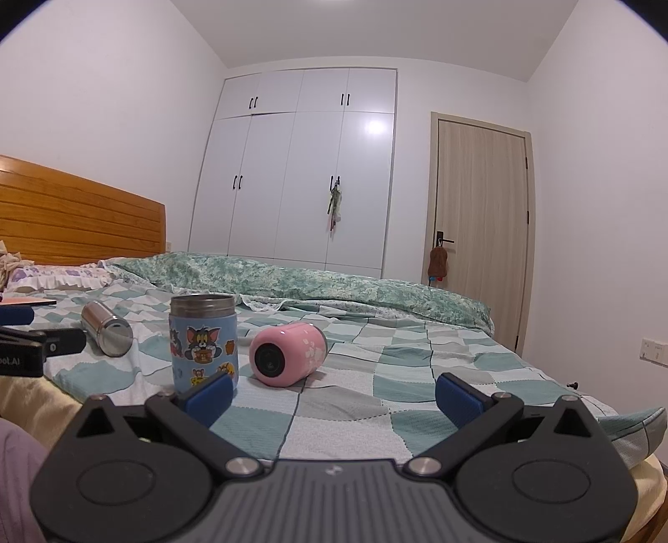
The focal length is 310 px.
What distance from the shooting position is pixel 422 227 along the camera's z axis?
232.1cm

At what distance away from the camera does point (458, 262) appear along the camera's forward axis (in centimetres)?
229.0

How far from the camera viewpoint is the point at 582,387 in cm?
136.8

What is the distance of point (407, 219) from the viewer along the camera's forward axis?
2335 mm

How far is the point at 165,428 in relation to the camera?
2.76 inches

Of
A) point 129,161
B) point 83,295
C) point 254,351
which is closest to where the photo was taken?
point 254,351

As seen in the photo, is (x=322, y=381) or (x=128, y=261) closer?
(x=322, y=381)

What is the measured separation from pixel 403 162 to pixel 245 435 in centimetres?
249.3

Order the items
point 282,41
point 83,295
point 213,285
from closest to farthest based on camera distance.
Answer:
point 83,295
point 213,285
point 282,41

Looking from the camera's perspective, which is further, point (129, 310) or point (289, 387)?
point (129, 310)

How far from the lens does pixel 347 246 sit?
2410 millimetres

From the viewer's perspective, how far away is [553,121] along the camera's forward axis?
1730mm

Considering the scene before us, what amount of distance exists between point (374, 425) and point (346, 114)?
8.922ft

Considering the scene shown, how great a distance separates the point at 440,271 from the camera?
227.7 cm

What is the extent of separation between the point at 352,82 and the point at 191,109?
149.3 centimetres

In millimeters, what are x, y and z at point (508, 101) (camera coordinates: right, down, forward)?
(1605, -1875, 2132)

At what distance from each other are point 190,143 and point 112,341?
104.53 inches

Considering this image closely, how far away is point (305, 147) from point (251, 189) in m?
0.596

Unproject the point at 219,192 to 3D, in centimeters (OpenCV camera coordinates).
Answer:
(-106.9, -99.4, 256.7)

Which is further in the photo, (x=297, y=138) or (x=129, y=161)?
(x=297, y=138)

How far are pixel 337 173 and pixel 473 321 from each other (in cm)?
176.6

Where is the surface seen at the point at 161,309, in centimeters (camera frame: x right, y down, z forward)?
(-56.8, 2.3, 89.0)

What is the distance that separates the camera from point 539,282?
212.9cm
